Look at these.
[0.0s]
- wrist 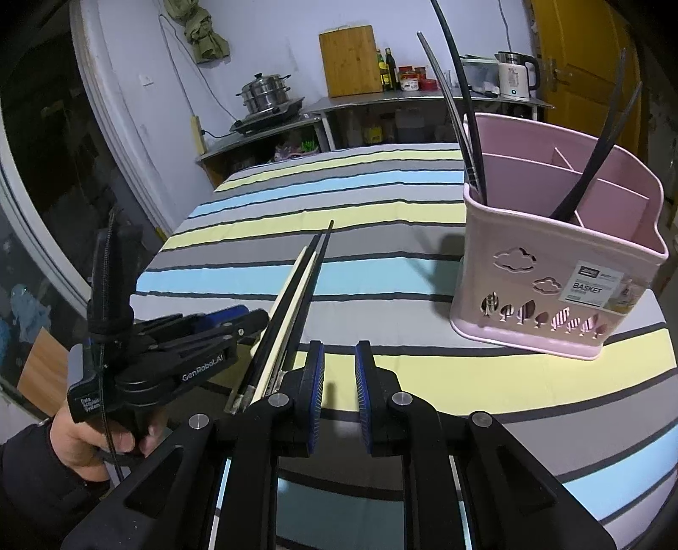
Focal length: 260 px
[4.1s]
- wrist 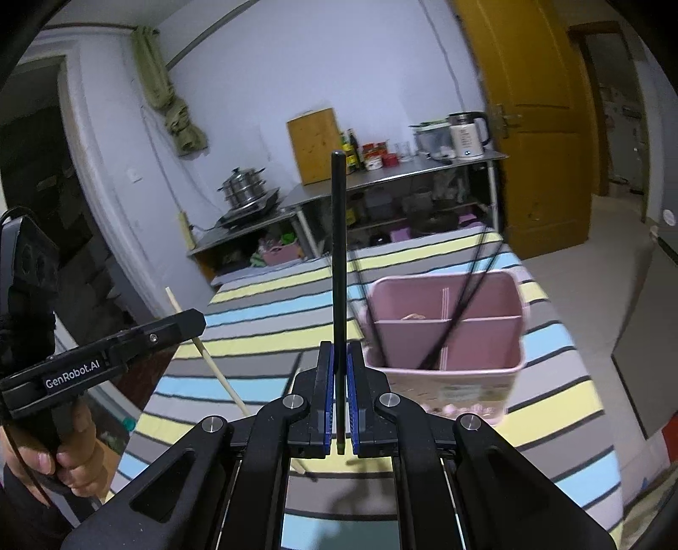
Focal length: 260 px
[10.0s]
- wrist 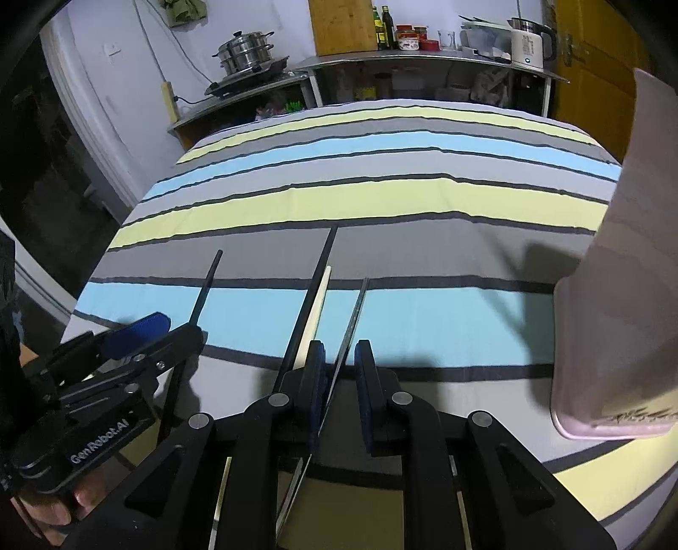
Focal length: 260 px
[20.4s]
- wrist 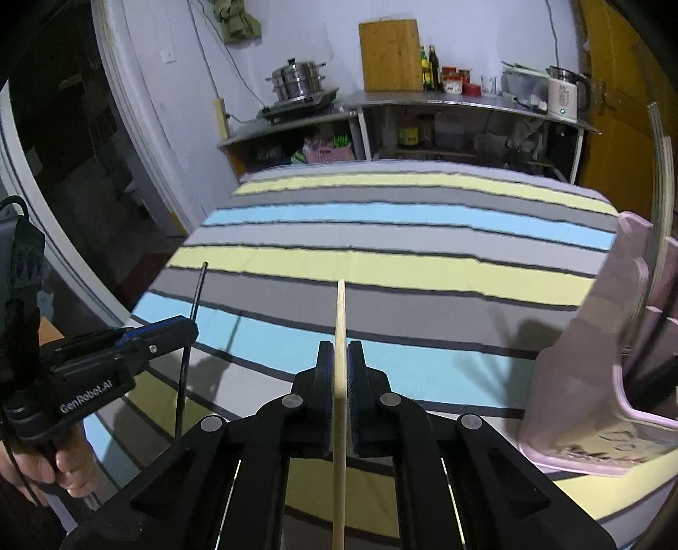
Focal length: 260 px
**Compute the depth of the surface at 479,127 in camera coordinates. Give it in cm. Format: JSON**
{"answer_cm": 105.6}

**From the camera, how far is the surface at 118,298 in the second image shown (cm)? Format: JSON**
{"answer_cm": 194.5}

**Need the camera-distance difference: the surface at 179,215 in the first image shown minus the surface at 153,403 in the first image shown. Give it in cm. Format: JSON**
{"answer_cm": 106.5}

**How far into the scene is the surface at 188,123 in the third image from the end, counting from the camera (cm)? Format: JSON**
{"answer_cm": 131.4}

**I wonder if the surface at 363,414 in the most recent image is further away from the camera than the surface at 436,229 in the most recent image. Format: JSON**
{"answer": false}

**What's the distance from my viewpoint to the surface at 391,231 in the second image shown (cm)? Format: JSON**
{"answer_cm": 155.5}

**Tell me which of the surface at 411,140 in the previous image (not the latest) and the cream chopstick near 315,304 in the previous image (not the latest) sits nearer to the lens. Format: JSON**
{"answer": "cream chopstick near 315,304 in the previous image (not the latest)"}

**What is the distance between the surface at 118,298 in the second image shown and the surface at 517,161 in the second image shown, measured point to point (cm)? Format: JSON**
{"answer_cm": 340.3}

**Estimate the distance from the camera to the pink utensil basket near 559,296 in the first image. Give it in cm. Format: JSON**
{"answer_cm": 11.5}

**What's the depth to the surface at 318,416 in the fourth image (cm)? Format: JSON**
{"answer_cm": 7.4}

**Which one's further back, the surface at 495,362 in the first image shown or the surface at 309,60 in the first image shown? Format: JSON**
{"answer": "surface at 309,60 in the first image shown"}

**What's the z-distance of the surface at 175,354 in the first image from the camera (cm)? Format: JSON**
{"answer_cm": 12.9}

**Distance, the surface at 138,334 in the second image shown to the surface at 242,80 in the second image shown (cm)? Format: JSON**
{"answer_cm": 181.2}

